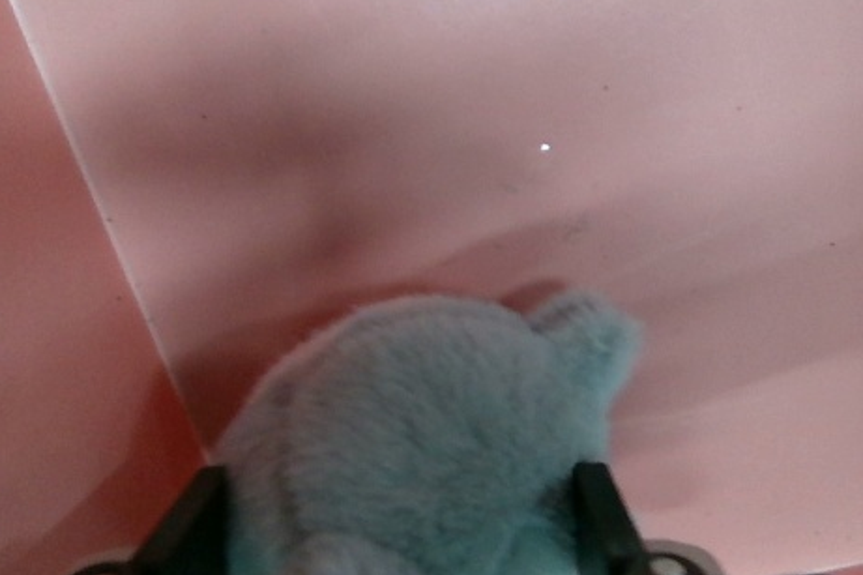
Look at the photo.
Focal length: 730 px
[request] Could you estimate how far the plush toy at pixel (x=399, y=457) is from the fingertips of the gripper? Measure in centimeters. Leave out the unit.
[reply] 3.6
